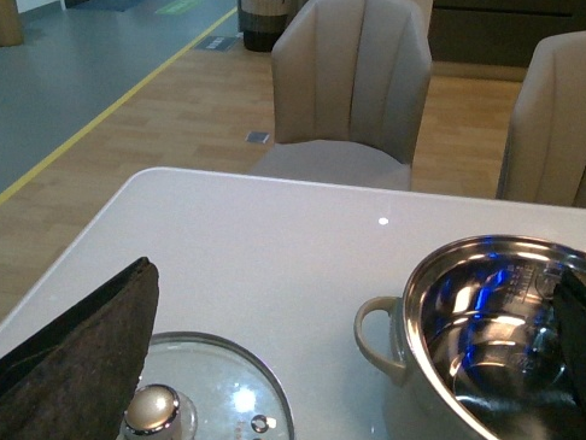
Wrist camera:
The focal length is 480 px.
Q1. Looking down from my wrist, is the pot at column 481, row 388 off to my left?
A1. nope

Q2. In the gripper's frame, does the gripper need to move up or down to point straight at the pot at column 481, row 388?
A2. down

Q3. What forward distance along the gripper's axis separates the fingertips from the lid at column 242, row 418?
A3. 7.6 in

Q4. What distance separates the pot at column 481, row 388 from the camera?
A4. 16.9 in

